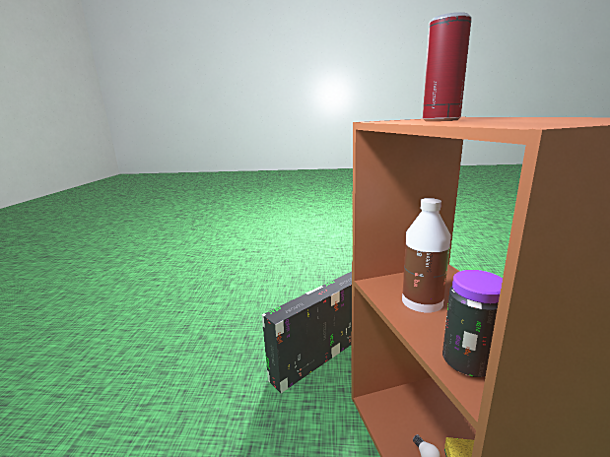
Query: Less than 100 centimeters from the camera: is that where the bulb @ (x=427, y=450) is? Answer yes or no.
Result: yes
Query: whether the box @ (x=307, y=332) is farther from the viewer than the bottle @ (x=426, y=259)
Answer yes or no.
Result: yes
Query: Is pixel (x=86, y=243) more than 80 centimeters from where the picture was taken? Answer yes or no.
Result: yes
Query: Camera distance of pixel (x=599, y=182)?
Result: 27.3 centimeters.
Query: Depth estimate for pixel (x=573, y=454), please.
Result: Around 40.5 centimeters.
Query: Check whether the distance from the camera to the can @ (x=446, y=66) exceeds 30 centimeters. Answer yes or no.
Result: yes
